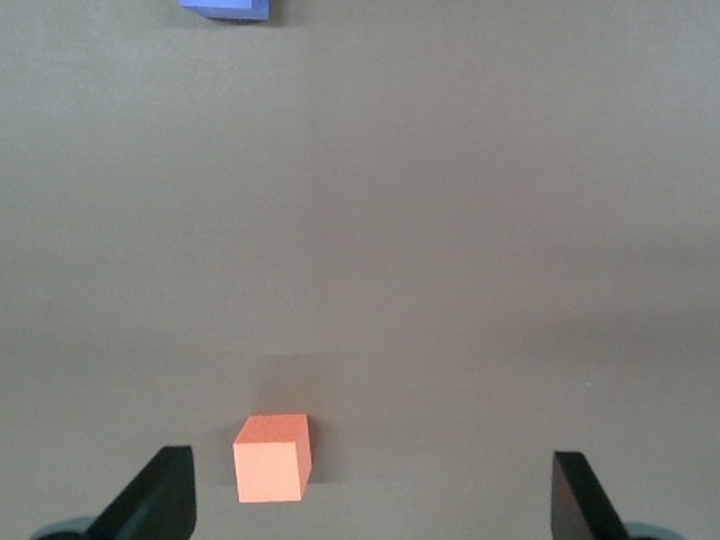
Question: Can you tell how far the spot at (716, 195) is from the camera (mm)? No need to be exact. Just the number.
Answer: 554

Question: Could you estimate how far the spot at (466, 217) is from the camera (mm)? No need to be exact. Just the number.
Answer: 581

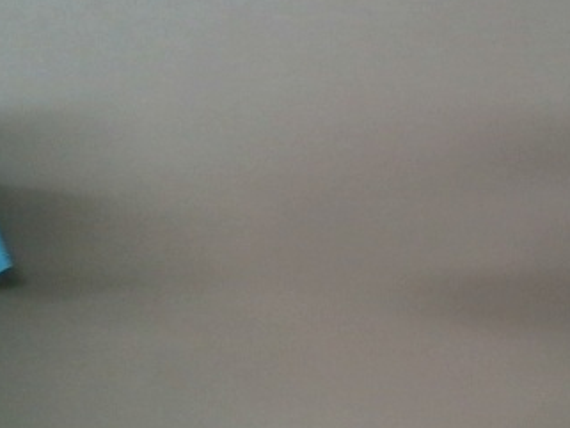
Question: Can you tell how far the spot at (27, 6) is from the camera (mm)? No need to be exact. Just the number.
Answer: 431

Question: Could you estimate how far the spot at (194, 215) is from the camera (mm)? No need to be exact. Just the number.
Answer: 443

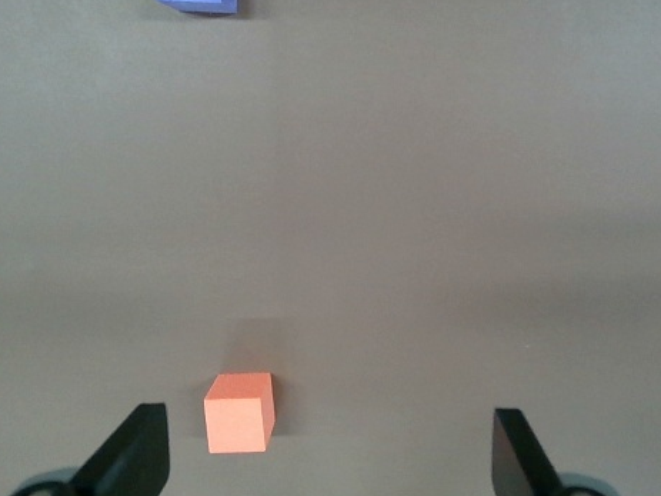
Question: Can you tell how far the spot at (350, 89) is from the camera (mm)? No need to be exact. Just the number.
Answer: 558

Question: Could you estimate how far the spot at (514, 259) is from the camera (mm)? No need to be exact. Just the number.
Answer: 593

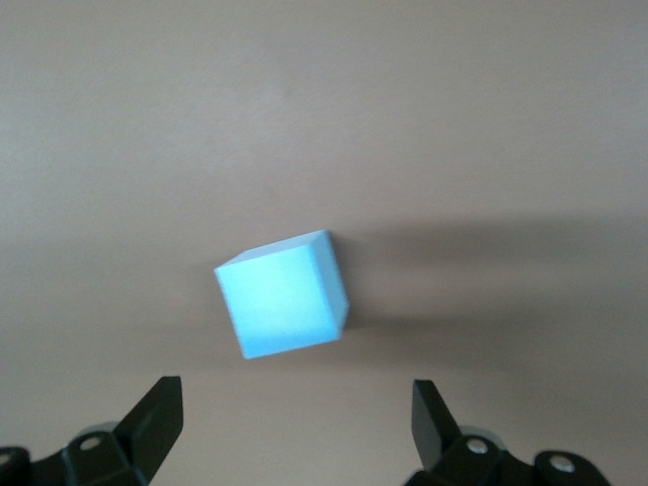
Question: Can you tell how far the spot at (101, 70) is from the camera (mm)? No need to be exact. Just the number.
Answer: 277

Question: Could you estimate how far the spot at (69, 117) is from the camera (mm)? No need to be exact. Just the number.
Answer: 287

